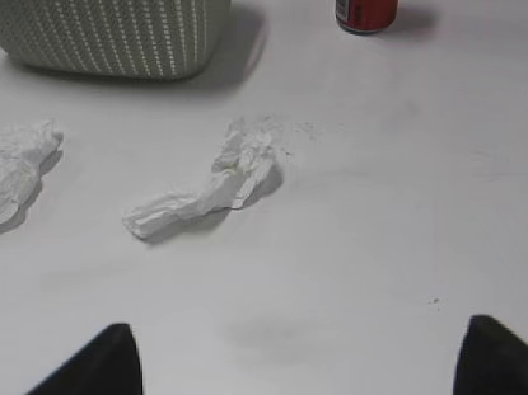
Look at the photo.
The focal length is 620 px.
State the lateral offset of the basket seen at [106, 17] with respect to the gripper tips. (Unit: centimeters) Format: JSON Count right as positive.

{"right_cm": -14}

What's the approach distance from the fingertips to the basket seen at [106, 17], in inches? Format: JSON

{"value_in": 16}

